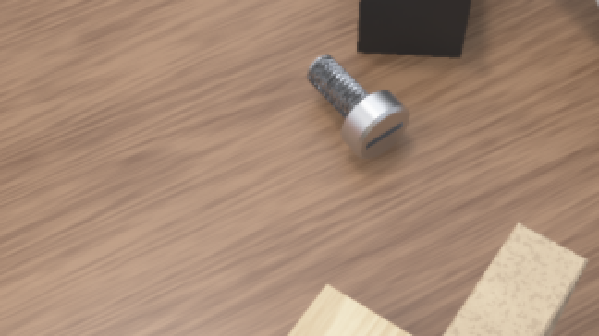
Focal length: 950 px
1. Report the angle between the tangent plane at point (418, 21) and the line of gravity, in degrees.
Approximately 0°.
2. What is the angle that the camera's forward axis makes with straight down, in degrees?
Approximately 35°.
